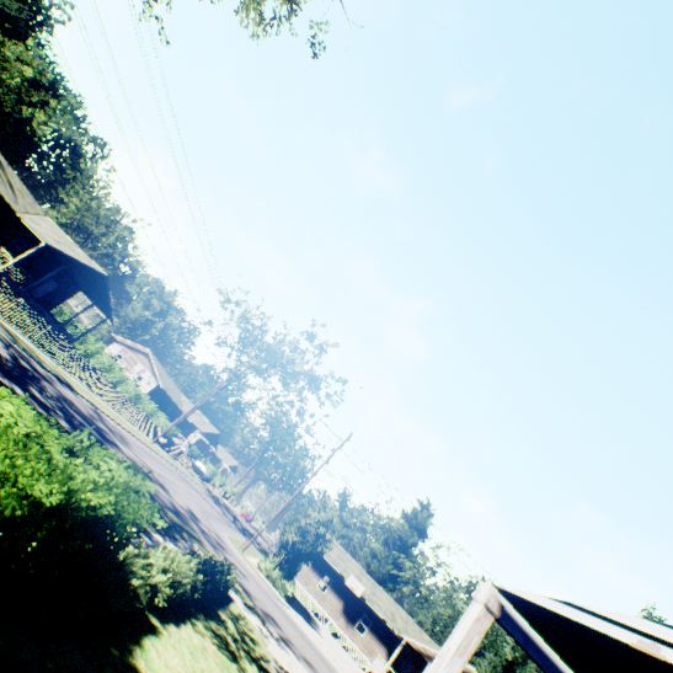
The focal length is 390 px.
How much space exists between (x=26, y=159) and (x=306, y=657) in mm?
83933

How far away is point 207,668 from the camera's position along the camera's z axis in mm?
7492

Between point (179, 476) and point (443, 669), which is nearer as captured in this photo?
point (443, 669)

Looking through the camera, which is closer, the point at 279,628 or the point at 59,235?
the point at 279,628

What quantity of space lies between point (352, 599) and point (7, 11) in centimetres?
8879

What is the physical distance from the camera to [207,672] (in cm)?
736

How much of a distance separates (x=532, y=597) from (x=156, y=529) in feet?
36.5

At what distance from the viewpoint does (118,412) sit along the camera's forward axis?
96.2 ft

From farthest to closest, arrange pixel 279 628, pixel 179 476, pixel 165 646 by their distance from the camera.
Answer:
pixel 179 476, pixel 279 628, pixel 165 646

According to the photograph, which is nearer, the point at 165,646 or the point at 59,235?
the point at 165,646

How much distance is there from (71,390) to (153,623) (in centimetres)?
1668

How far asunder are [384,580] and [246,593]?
127 feet

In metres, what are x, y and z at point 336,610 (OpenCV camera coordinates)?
(-0.07, 26.79, 37.12)

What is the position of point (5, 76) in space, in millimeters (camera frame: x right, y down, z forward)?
(-41574, -32384, 48623)

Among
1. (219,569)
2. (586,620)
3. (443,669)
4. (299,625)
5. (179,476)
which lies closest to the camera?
(586,620)

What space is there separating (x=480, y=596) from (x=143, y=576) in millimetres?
5364

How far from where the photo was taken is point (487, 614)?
5595 mm

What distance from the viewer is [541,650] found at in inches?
229

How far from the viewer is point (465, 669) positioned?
31529 millimetres

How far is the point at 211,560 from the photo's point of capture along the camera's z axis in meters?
10.5

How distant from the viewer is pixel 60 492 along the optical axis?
3.43 meters

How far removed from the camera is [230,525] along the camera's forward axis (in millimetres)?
36446

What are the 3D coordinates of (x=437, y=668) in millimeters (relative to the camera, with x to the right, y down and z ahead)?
(1366, 4548, 5249)
